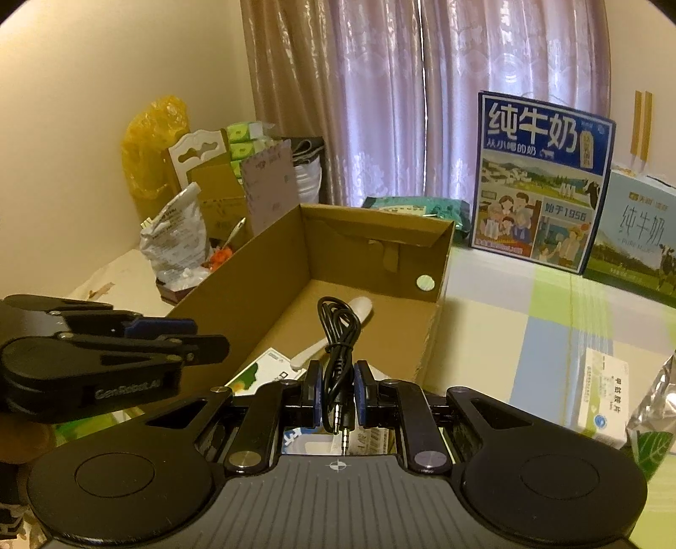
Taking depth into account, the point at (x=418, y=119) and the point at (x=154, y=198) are 125 cm apart.
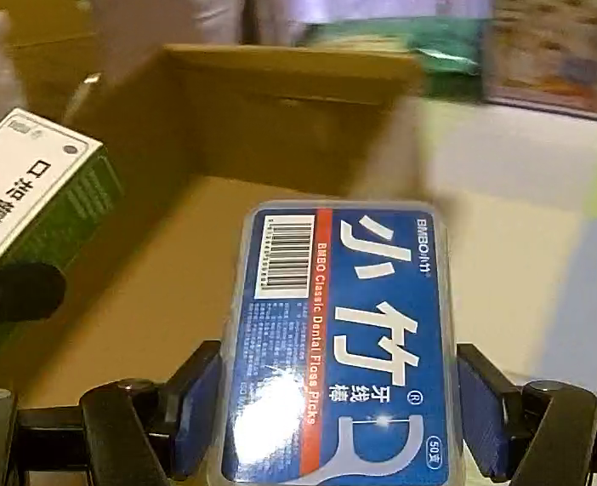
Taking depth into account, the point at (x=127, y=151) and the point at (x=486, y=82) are 35 cm apart.
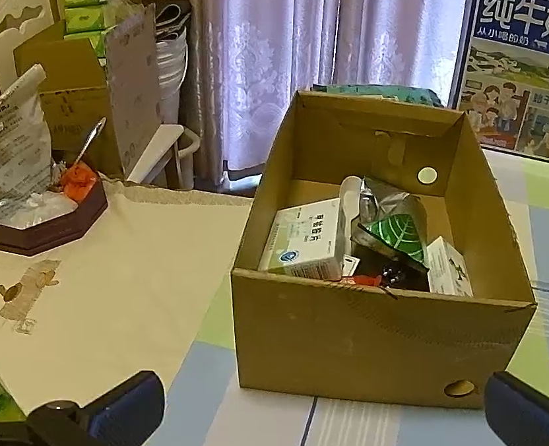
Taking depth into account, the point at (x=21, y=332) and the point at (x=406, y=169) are 70 cm apart.
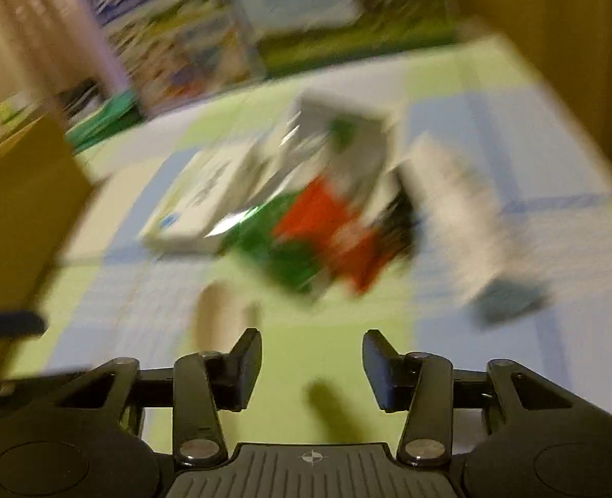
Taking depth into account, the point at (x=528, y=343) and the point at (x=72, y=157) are 53 cm apart.
